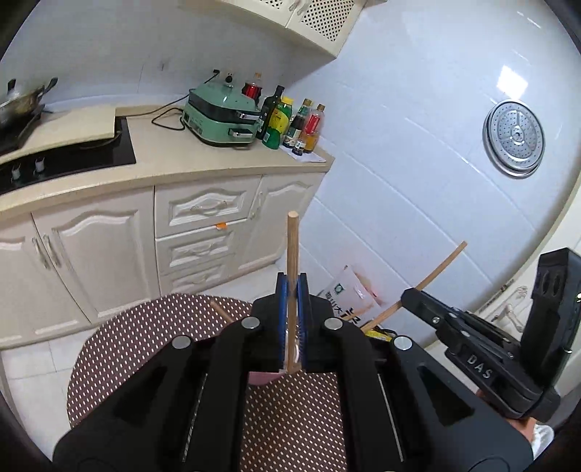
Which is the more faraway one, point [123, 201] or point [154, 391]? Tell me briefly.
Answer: The farther one is point [123, 201].
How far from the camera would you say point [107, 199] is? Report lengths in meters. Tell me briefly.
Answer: 0.446 m or so.
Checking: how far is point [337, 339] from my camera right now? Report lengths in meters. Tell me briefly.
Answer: Close to 0.071 m.
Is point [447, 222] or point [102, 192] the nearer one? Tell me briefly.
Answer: The nearer one is point [102, 192].
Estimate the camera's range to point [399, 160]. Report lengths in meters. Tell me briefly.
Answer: Its depth is about 0.847 m.
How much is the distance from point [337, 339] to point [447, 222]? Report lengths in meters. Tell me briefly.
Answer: Estimated: 0.918 m.
